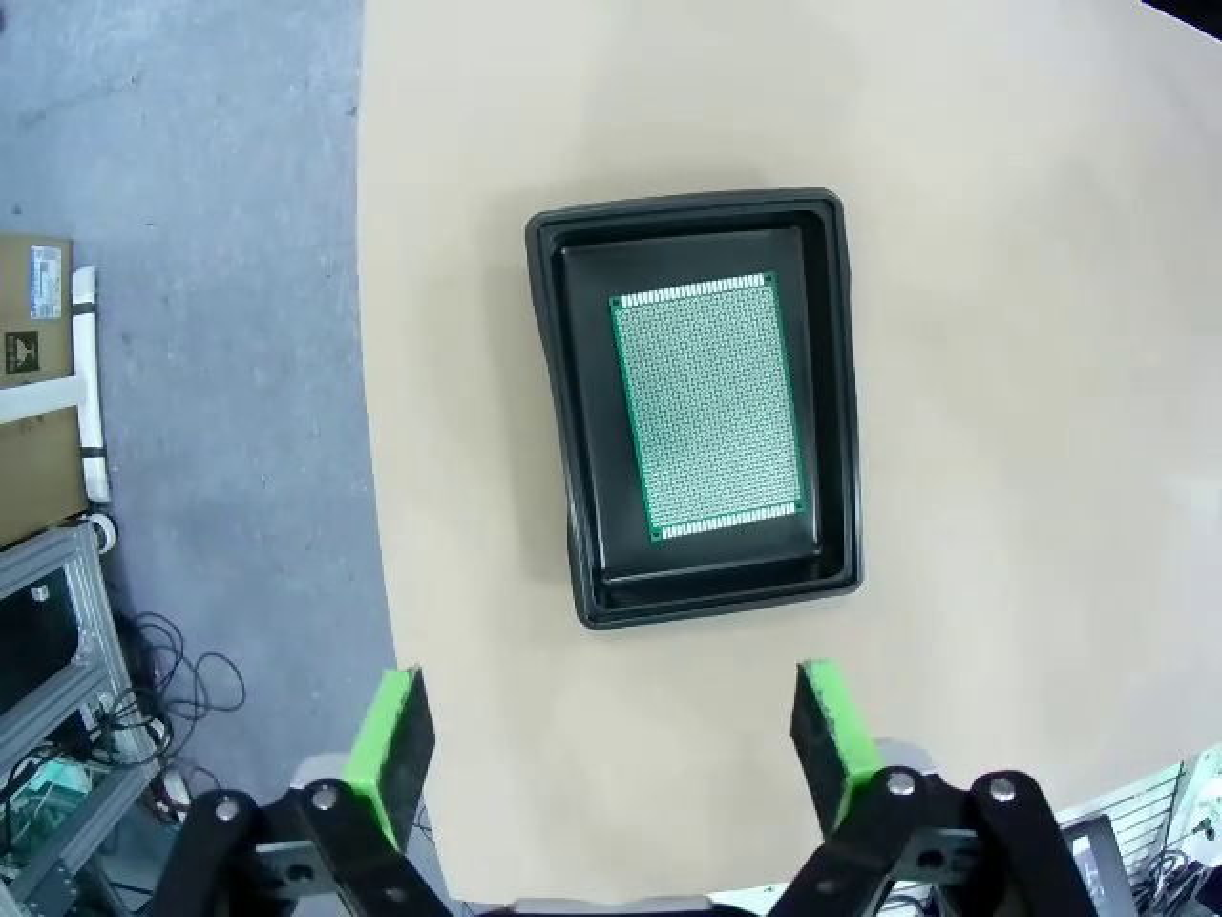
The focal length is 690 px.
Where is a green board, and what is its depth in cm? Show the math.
Pixel: (701, 344)
Edge pixels: (691, 283), (732, 524)
Span in the image = √((732 - 691)² + (524 - 283)²) = 244 px
Actual span ≈ 11.9 cm
Distance = focal length · actual span / span in the image = 690 · 11.9 / 244 = 33.7 cm
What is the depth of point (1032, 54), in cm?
29.3
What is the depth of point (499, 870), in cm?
38.4
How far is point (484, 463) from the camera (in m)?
0.330
